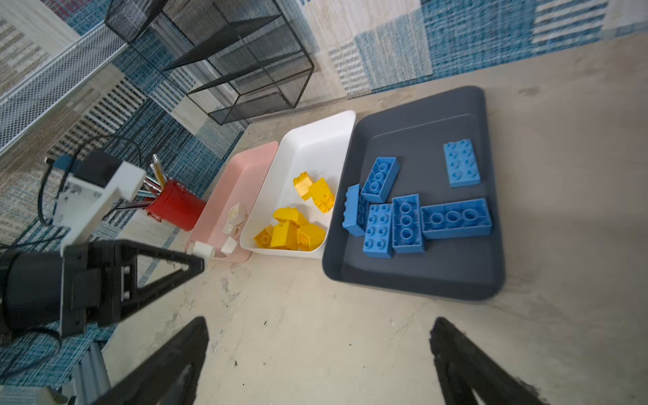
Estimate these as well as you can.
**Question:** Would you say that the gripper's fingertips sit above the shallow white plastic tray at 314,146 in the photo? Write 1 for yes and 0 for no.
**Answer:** 0

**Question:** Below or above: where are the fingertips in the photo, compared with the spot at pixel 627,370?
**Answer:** Above

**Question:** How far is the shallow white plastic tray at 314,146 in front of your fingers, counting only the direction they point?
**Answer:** Roughly 44.0 cm

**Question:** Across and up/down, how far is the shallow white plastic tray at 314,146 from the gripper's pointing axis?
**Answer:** Left by 0.9 cm, then down by 4.2 cm

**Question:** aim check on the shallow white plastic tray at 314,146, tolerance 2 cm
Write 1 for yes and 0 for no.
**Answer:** 0

